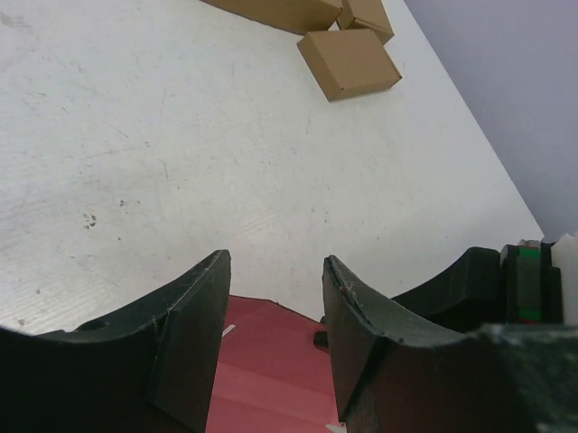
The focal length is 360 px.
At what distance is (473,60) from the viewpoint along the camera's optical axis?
0.642 meters

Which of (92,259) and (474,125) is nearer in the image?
(92,259)

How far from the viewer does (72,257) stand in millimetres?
239

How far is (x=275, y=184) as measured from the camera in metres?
0.348

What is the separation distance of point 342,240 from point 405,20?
0.473 m

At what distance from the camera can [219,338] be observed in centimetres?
12.9

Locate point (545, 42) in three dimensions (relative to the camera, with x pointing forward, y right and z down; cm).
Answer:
(55.9, 41.2, -28.3)

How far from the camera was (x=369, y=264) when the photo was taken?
1.229 ft

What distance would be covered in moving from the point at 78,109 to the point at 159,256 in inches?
5.21

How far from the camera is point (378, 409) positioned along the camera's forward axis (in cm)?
6.4

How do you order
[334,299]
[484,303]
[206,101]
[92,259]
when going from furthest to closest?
[206,101] > [92,259] > [484,303] > [334,299]

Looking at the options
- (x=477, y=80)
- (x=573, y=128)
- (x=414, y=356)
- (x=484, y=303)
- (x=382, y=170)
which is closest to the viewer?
(x=414, y=356)

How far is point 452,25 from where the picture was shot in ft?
2.133

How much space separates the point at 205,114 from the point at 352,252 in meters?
0.200

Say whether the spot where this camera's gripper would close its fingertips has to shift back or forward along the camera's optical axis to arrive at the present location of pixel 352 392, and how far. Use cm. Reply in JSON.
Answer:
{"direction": "back", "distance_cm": 6.9}

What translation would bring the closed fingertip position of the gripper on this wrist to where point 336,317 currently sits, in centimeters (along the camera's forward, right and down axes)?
(-4.3, 2.0, 1.2)

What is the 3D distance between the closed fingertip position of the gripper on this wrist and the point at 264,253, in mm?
167

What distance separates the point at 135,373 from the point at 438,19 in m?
0.791

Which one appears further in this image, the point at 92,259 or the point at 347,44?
the point at 347,44

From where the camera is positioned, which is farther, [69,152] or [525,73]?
[525,73]

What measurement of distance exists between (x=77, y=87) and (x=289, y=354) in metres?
0.270

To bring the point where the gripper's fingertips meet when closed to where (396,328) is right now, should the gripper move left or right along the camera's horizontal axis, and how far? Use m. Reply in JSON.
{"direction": "right", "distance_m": 0.027}

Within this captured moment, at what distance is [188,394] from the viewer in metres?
0.093

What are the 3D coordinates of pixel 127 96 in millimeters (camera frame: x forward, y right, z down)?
(300, -136, -105)

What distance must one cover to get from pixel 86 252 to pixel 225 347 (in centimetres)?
11.8

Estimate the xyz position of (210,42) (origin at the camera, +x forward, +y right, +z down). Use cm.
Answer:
(36.9, -8.0, -18.6)

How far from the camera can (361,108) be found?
1.517 ft
